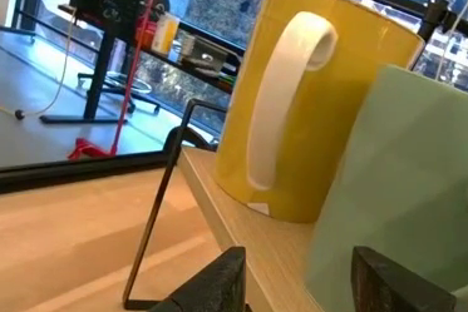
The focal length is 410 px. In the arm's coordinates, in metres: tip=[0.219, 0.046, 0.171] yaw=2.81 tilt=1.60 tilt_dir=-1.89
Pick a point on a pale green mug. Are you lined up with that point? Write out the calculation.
Pale green mug: at (444, 212)
Spot straight below the gripper: below the image
Offset right in the image ≈ 0.045 m
Offset up in the image ≈ 0.026 m
Image right, in the arm's axes = (cos(yaw), sin(yaw)) = (cos(2.81), sin(2.81)) = (-0.946, 0.326)
Image up, in the arm's axes = (-sin(yaw), cos(yaw)) = (-0.326, -0.946)
Move = offset right * image right + offset up * image up = 0.045 * (-0.946, 0.326) + 0.026 * (-0.326, -0.946) = (-0.051, -0.010) m
Goal = tip + move = (0.219, 0.046) + (-0.051, -0.010) = (0.168, 0.036) m
Distance to move = sqrt((-0.051)^2 + (-0.010)^2) = 0.052 m
Lined up (within 0.02 m)? 0.052 >= 0.02, so no
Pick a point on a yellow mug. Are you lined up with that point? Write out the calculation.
Yellow mug: at (313, 99)
Spot straight below the gripper: below the image
Offset right in the image ≈ 0.001 m
Offset up in the image ≈ 0.108 m
Image right, in the arm's axes = (cos(yaw), sin(yaw)) = (cos(2.81), sin(2.81)) = (-0.946, 0.326)
Image up, in the arm's axes = (-sin(yaw), cos(yaw)) = (-0.326, -0.946)
Move = offset right * image right + offset up * image up = 0.001 * (-0.946, 0.326) + 0.108 * (-0.326, -0.946) = (-0.036, -0.102) m
Goal = tip + move = (0.219, 0.046) + (-0.036, -0.102) = (0.183, -0.056) m
Distance to move = sqrt((-0.036)^2 + (-0.102)^2) = 0.108 m
Lined up (within 0.02 m)? 0.108 >= 0.02, so no
